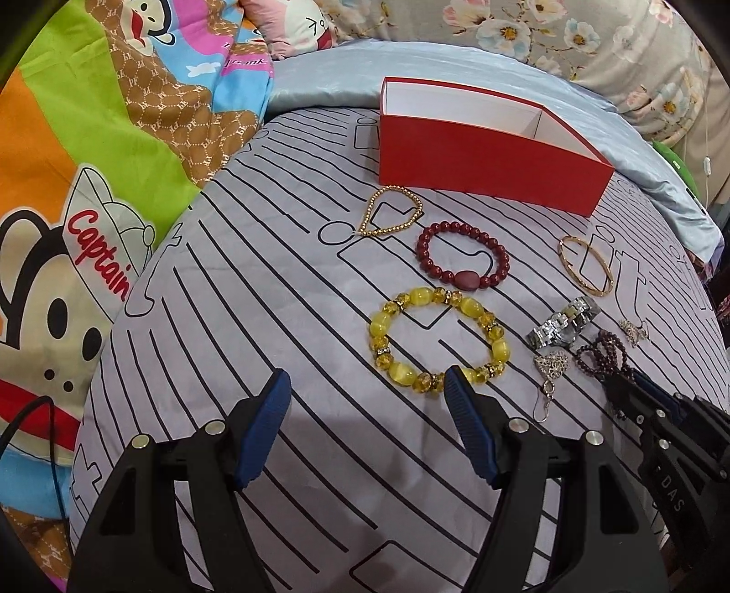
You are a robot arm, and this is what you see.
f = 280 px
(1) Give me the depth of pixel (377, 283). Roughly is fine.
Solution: The camera sees pixel (377, 283) at a depth of 0.17m.
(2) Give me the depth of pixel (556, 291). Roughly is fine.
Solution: The camera sees pixel (556, 291) at a depth of 0.17m.
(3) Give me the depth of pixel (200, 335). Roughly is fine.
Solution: The camera sees pixel (200, 335) at a depth of 0.15m.
